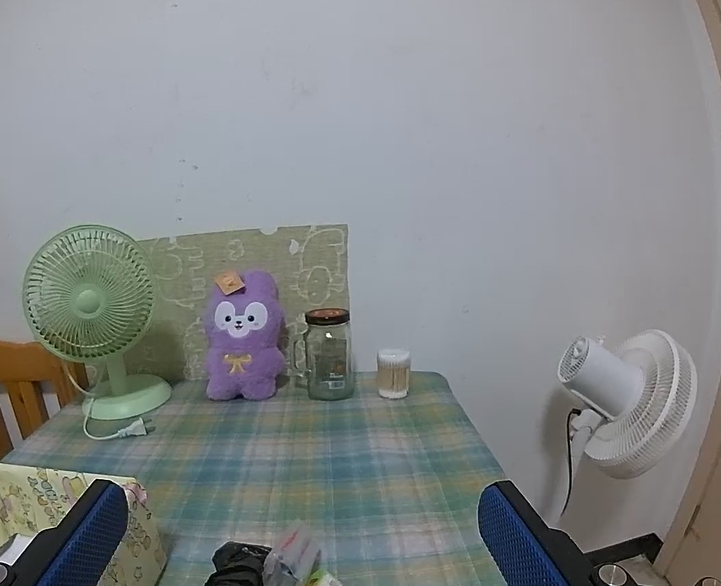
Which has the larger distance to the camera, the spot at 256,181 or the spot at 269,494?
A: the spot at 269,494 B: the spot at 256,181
B
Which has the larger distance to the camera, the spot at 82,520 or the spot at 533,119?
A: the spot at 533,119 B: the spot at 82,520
A
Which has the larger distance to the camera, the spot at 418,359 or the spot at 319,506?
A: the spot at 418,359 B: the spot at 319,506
A
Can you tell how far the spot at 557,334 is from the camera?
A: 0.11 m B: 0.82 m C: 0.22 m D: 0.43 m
B
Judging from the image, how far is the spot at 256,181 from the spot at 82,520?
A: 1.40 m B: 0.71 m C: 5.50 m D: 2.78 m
B
